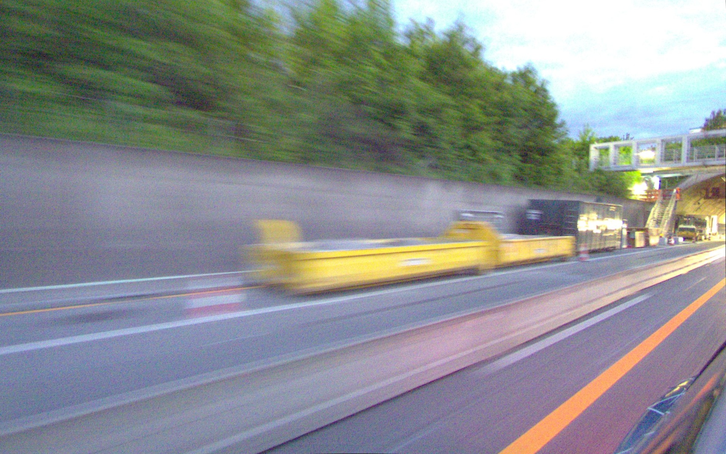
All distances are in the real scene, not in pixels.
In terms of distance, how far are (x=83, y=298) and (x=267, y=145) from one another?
718cm

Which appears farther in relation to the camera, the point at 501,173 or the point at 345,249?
the point at 501,173

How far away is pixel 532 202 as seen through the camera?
2107 cm

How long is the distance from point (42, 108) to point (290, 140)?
6.46 metres

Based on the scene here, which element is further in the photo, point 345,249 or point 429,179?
point 429,179

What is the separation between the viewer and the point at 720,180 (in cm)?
4705

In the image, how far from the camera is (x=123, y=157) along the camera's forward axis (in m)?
8.28

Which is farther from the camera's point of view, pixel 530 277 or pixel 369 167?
pixel 369 167

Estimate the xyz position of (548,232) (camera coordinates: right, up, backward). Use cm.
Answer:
(815, -40, -1609)

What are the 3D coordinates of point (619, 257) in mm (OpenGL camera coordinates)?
(11731, -1525, -16858)

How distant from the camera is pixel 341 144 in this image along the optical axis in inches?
561

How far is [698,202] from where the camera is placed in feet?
176

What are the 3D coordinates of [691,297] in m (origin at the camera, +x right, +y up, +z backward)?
(6.84, -1.47, -7.71)

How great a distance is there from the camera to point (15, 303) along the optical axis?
615cm

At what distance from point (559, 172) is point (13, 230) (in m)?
31.0

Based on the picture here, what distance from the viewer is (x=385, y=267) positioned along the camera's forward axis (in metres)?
8.11

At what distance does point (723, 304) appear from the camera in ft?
23.5

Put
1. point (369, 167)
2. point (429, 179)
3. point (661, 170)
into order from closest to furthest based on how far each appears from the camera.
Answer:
point (369, 167) < point (429, 179) < point (661, 170)

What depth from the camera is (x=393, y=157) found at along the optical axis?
15.8m

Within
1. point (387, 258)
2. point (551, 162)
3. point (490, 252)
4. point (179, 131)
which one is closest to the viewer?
point (387, 258)

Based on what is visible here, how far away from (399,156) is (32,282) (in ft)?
40.7

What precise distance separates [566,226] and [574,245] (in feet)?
9.91

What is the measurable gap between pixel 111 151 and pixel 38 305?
3387mm
